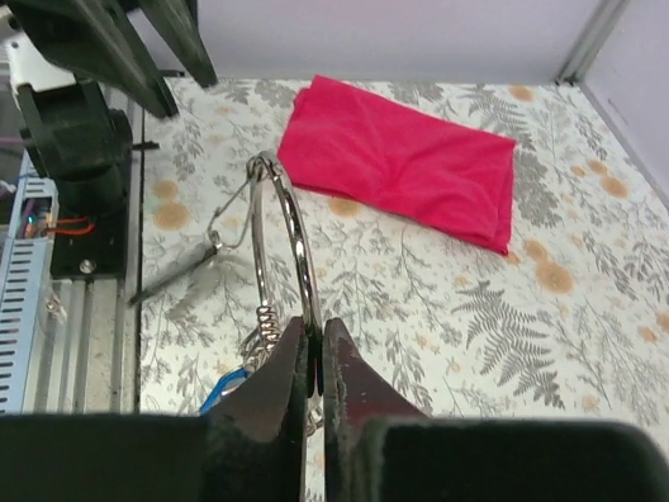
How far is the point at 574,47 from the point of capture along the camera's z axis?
872 millimetres

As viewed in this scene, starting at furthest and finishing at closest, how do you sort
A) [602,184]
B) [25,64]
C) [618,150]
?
[618,150] → [602,184] → [25,64]

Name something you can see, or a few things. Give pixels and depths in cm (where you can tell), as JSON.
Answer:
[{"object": "key", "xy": [172, 275], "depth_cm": 50.5}, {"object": "blue tag", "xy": [222, 389]}]

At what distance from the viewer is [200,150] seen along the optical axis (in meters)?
0.62

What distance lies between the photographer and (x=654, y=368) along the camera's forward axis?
0.54 metres

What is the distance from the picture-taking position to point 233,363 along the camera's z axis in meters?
0.46

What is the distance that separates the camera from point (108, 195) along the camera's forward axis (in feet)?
1.65

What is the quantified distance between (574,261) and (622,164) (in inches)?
9.46

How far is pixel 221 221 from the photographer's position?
0.56 m

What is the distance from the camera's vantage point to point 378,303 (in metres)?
0.53

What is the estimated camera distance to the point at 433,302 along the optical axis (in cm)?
54.3

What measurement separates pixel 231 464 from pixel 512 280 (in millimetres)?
586

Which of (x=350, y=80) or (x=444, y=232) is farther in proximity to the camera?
(x=350, y=80)

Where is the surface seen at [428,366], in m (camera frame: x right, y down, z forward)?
(0.094, 0.116, 0.495)

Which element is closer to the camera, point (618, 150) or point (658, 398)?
point (658, 398)

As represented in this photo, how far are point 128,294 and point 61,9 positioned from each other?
1.176 ft

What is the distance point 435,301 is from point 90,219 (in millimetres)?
376

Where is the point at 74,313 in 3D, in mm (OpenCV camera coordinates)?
(-248, 60, 462)
